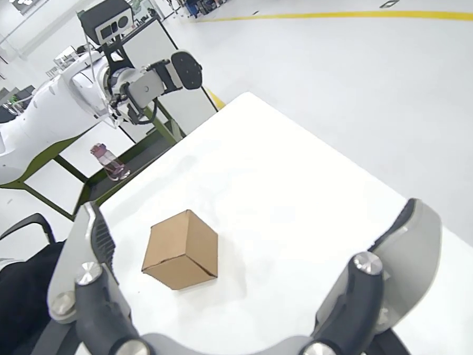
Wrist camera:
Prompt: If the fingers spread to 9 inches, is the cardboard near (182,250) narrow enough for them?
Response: Yep.

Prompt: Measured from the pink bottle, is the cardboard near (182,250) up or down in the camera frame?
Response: Down.

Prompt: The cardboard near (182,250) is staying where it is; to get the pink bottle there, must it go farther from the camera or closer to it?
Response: Closer.

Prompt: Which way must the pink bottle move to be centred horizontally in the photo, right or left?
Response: Right.

